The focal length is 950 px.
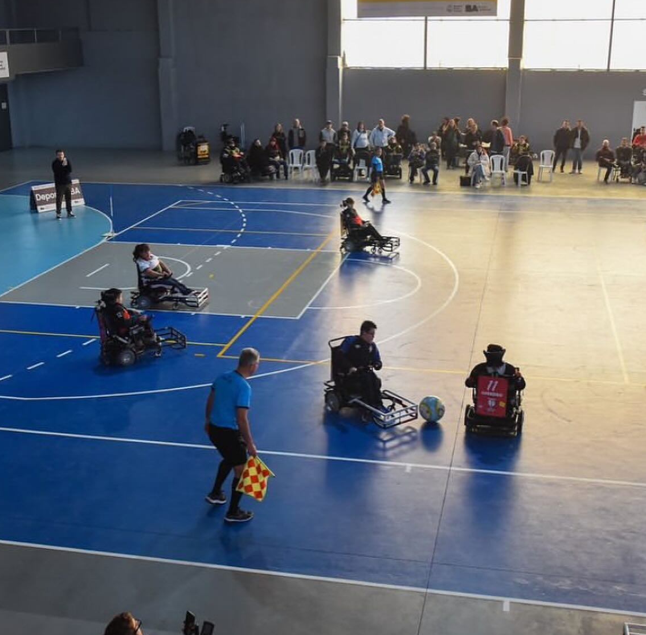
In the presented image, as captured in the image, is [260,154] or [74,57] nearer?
[260,154]

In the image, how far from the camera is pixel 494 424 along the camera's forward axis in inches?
484

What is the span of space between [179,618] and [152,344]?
23.7 feet

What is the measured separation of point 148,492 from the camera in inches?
432

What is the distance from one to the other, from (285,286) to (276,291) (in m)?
0.39

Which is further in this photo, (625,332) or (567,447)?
(625,332)

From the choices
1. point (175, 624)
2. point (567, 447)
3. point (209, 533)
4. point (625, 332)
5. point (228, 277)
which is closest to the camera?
point (175, 624)

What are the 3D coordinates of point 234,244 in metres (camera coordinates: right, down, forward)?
(-2.12, -1.76, 22.83)

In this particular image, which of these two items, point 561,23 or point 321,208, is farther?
point 561,23

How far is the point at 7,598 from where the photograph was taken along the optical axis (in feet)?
29.3

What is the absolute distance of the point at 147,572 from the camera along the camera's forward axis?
9.34 m

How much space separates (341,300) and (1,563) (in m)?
9.83

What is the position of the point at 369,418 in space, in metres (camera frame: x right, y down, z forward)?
(0.63, 1.36, 12.84)

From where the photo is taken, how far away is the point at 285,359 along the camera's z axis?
15.2 m

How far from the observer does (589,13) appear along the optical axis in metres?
35.0

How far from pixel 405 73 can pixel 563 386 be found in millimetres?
25576

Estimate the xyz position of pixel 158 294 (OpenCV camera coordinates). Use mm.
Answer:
(-3111, -435, 17881)

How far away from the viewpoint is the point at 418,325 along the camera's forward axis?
55.0 feet

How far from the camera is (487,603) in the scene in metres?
8.76

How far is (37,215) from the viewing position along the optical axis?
26.5 meters

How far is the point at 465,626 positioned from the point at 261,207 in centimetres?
1990

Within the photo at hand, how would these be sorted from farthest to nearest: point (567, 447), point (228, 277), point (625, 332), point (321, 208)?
point (321, 208) → point (228, 277) → point (625, 332) → point (567, 447)

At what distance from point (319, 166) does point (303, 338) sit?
1608 centimetres
